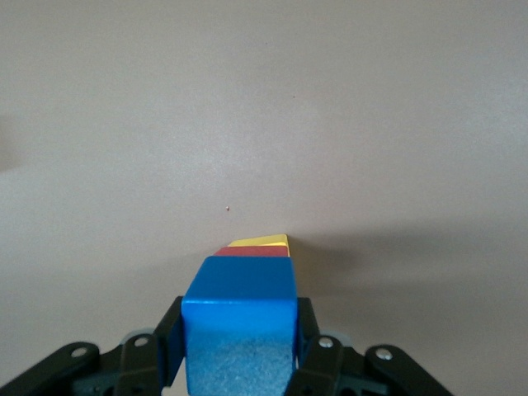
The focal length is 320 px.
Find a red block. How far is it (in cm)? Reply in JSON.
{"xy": [275, 249], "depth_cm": 23.6}
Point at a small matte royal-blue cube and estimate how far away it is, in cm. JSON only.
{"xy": [239, 304], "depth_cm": 13.8}
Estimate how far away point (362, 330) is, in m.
0.280
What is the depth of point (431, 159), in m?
0.272
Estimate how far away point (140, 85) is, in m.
0.288
